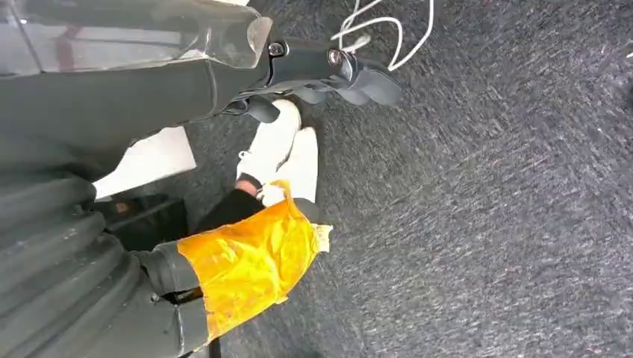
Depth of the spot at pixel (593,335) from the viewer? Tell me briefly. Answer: The distance from the camera to the spot at pixel (593,335) is 18.9 in.
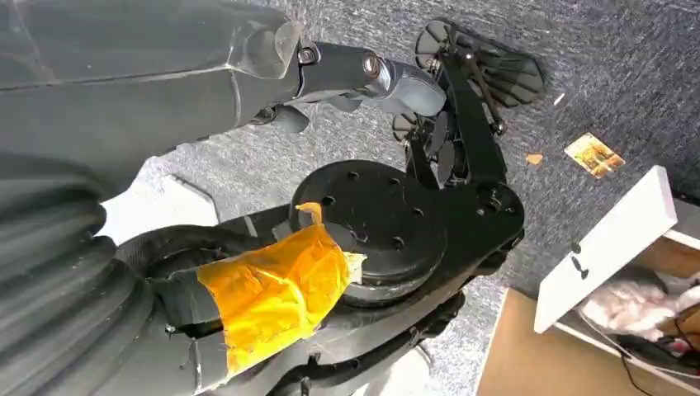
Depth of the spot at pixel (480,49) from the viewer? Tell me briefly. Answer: The distance from the camera to the spot at pixel (480,49) is 28.6 in.
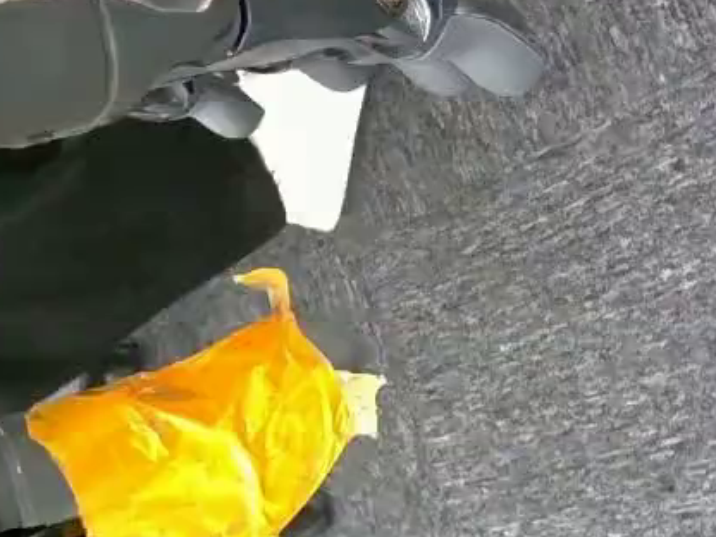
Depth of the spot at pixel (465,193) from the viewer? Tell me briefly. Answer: The distance from the camera to the spot at pixel (465,193) is 27.3 in.
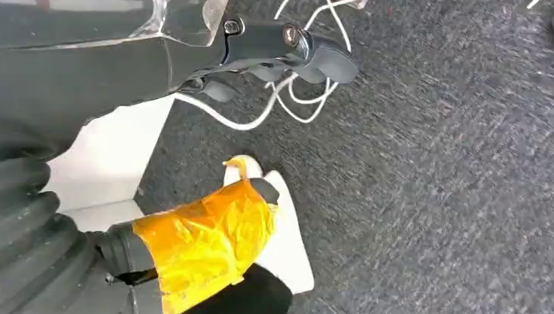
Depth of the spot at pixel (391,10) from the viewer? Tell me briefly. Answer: The distance from the camera to the spot at pixel (391,10) is 25.2 in.
